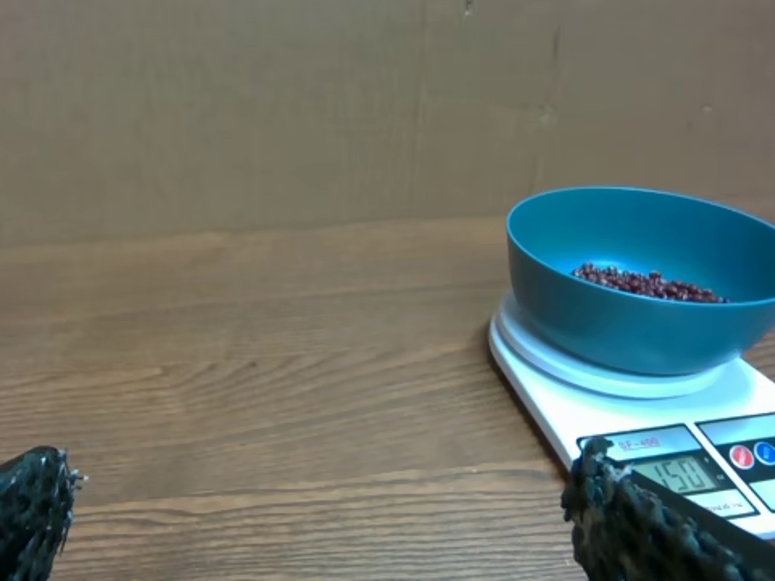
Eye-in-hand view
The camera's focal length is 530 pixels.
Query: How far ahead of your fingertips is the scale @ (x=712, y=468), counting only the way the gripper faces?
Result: 14 centimetres ahead.
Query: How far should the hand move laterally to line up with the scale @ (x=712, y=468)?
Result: 21 centimetres to the right, roughly.
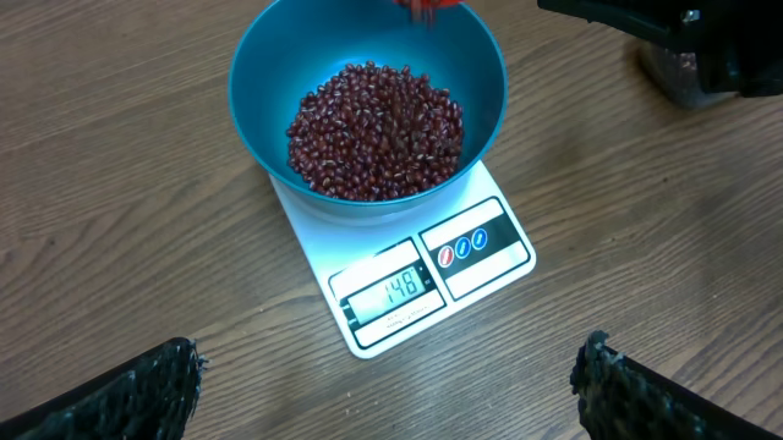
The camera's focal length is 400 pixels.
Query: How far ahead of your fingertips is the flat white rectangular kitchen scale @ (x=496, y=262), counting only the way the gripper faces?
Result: 18 centimetres ahead.
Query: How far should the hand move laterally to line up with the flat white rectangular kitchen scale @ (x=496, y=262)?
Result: 8 centimetres to the right, roughly.
